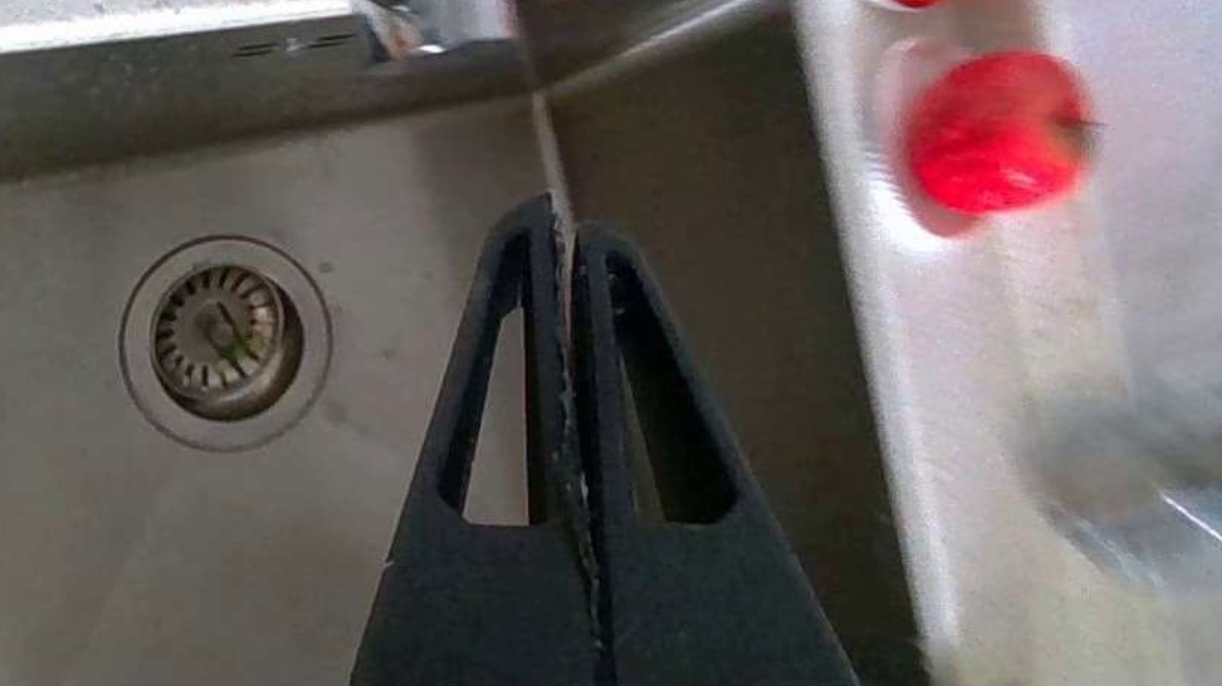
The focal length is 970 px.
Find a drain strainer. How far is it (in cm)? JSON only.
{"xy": [224, 322], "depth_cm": 53.6}
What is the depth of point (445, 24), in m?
0.270
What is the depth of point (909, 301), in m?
0.482
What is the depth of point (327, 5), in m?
0.323
